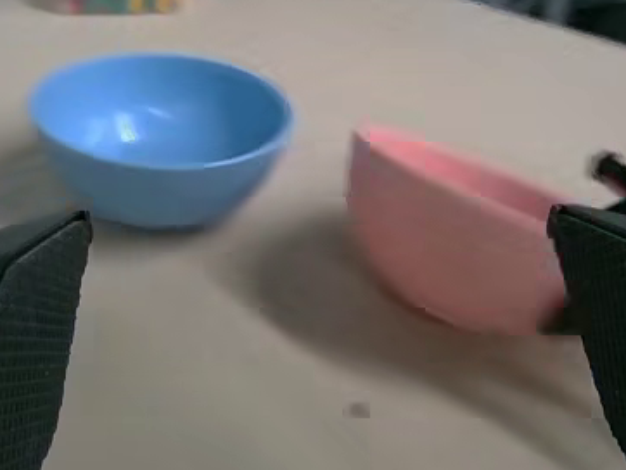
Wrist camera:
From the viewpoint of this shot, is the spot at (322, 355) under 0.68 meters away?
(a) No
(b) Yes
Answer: b
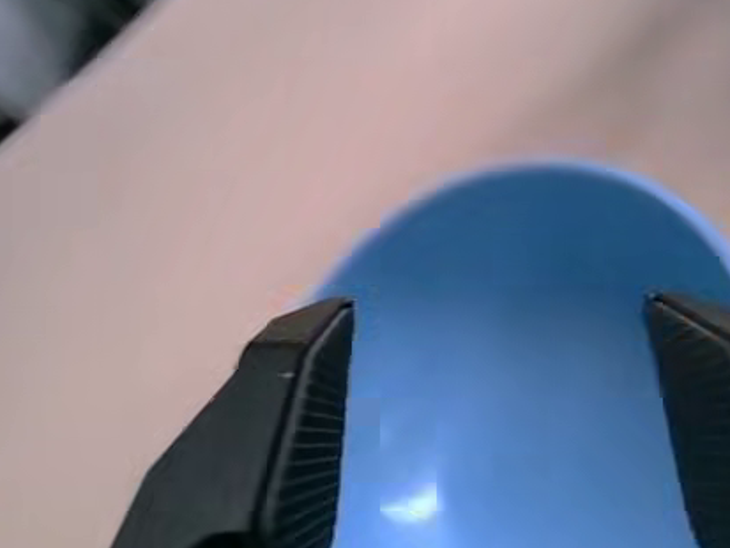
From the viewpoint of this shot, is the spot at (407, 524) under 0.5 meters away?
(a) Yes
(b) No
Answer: a
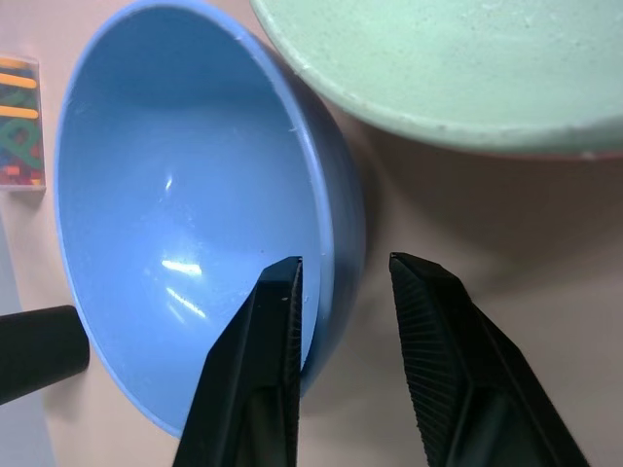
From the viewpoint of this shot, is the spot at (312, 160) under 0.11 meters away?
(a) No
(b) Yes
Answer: b
